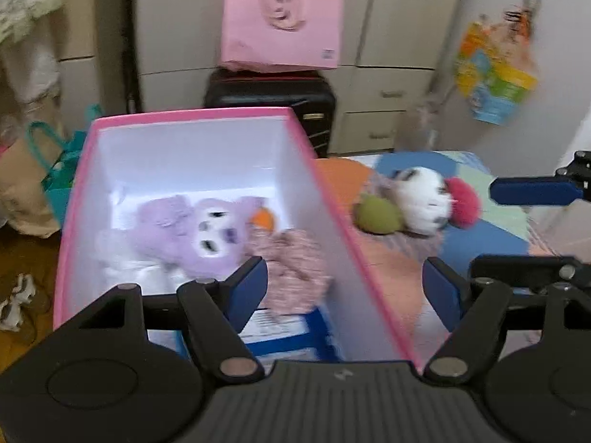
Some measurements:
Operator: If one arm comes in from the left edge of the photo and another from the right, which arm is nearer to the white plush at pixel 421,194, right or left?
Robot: right
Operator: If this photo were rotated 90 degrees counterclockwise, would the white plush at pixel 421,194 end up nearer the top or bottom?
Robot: top
